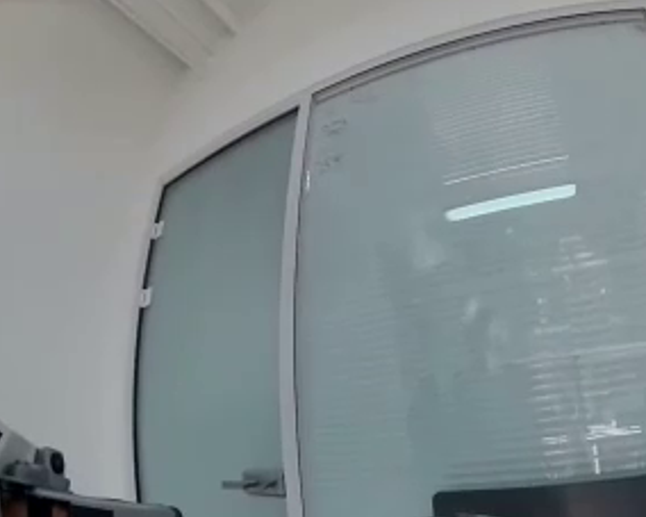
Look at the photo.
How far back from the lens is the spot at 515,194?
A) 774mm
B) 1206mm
A)

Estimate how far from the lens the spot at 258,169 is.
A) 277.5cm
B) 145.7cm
B)

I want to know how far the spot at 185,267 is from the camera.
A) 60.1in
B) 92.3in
A)

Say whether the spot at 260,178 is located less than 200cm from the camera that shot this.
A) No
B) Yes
B)

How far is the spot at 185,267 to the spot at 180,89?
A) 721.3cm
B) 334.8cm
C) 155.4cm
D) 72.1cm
C)

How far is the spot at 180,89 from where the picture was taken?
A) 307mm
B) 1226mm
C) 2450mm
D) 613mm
C)

